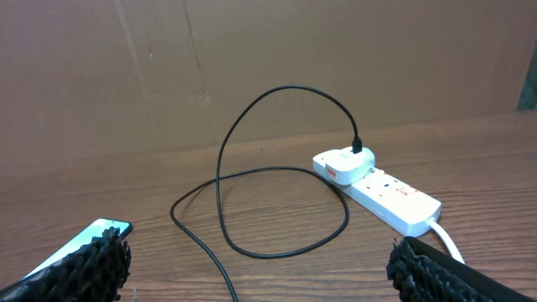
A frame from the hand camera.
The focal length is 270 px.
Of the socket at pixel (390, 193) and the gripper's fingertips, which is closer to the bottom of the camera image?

the gripper's fingertips

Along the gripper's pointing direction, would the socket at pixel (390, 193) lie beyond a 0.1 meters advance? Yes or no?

yes

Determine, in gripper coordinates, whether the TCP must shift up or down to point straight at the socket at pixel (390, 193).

down

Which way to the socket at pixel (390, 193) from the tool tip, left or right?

right

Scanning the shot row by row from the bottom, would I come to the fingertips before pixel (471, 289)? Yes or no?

no

